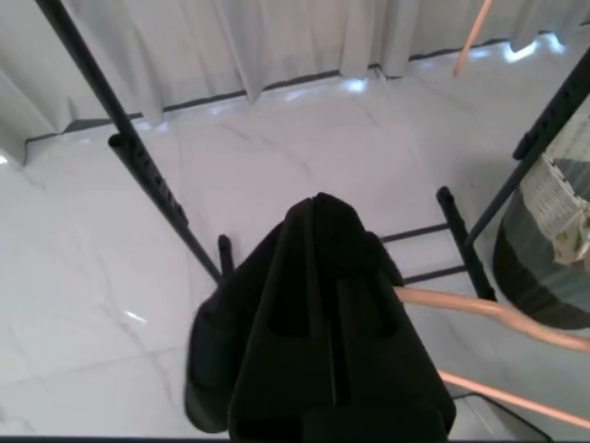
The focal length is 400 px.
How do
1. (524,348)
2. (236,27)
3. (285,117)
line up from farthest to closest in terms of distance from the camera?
1. (285,117)
2. (236,27)
3. (524,348)

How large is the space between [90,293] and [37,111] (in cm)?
71.7

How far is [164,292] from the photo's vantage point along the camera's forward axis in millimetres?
1214

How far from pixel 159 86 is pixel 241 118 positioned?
320 mm

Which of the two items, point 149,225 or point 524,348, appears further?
point 149,225

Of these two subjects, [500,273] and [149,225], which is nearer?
[500,273]

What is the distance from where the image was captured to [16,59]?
49.36 inches

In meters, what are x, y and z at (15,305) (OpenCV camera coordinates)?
(-0.877, 0.265, 1.216)

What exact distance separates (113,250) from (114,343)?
30.5cm

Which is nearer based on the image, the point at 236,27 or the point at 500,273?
the point at 500,273

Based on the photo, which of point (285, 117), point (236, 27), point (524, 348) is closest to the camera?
point (524, 348)

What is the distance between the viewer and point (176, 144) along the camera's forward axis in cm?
147.0

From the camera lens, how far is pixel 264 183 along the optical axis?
1.373 metres

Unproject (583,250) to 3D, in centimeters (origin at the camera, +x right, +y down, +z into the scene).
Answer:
(51.6, 5.2, 72.3)

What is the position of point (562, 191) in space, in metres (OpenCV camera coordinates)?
(0.521, -0.059, 0.787)

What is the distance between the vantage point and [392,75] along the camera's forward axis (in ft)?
5.060

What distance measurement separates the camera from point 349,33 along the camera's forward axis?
55.43 inches

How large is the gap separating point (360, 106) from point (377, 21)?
0.948 feet

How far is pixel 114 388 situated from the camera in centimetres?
108.9

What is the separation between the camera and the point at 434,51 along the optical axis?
5.164 ft

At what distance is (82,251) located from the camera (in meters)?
1.289

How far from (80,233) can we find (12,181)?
0.384 meters

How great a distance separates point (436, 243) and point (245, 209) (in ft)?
2.026
